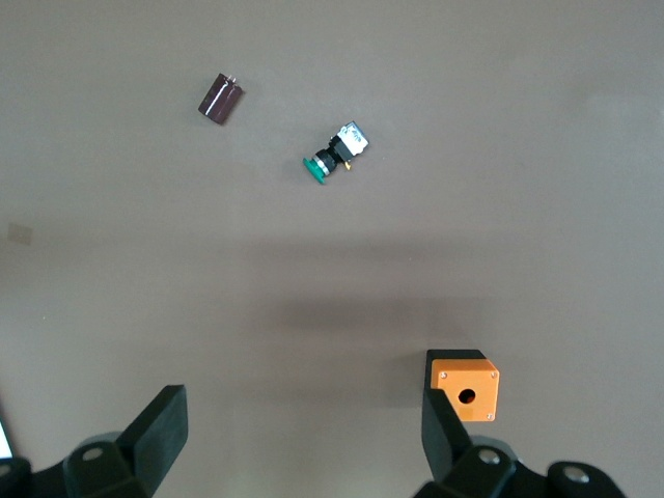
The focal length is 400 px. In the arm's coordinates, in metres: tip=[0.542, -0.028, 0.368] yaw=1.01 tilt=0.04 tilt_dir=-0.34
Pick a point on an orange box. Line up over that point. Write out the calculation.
Orange box: pixel (466, 385)
Going straight down, the gripper lands at: (320, 251)
Error right in the image ~ 0.181 m
Error up in the image ~ -0.166 m
Image right, in the arm's axes = (cos(yaw), sin(yaw)) = (cos(1.01), sin(1.01)) = (0.532, 0.847)
Image up, in the arm's axes = (-sin(yaw), cos(yaw)) = (-0.847, 0.532)
Move = error right * image right + error up * image up = 0.181 * (0.532, 0.847) + (-0.166) * (-0.847, 0.532) = (0.237, 0.065) m
New position = tip + move = (0.542, -0.028) + (0.237, 0.065) = (0.779, 0.037) m
Distance to move = sqrt(0.237**2 + 0.065**2) = 0.246 m
Lined up to begin with (within 0.02 m)? 0.246 >= 0.02, so no
